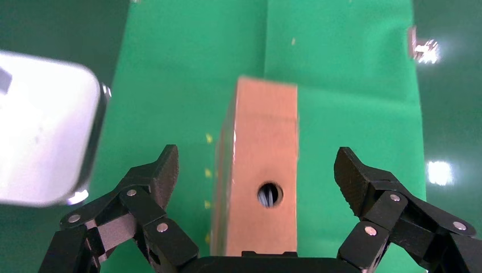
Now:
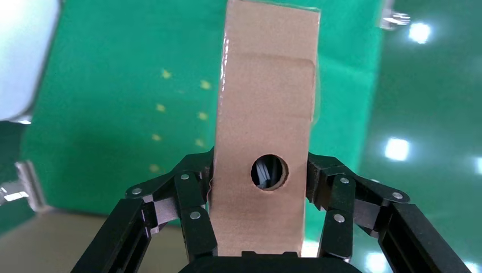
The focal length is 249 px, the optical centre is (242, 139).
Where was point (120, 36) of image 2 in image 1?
[160, 106]
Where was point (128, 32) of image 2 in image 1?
[168, 101]
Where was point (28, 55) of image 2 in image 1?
[76, 137]
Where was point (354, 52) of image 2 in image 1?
[392, 86]
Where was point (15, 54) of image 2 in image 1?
[65, 137]
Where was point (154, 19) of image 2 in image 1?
[191, 86]
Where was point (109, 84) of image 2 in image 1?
[153, 154]
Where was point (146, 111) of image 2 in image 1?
[191, 176]
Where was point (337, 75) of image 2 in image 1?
[380, 112]
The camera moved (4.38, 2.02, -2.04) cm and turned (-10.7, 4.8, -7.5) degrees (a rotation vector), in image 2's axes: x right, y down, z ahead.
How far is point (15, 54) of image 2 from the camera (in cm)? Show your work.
In image 1: (65, 137)
Lens distortion: small
Corrected for the turn = (65, 137) rotated by (10.7, -4.8, 7.5) degrees = (31, 61)
Parallax in x = 31 - 15 = 16 px
Pixels from centre = 31 - 242 = -211 px
Depth = (focal length * move right - pixels from centre * move ahead) / parallax = (249 * 4.38 - (-211) * (-2.04)) / 16 = (1090.62 - 430.44) / 16 = 660.18 / 16 = 41.3 cm
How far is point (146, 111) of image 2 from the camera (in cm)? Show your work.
In image 1: (191, 176)
Lens distortion: small
Corrected for the turn = (191, 176) rotated by (10.7, -4.8, 7.5) degrees = (168, 121)
Parallax in x = 168 - 146 = 22 px
Pixels from centre = 168 - 242 = -74 px
Depth = (focal length * move right - pixels from centre * move ahead) / parallax = (249 * 4.38 - (-74) * (-2.04)) / 22 = (1090.62 - 150.96) / 22 = 939.66 / 22 = 42.7 cm
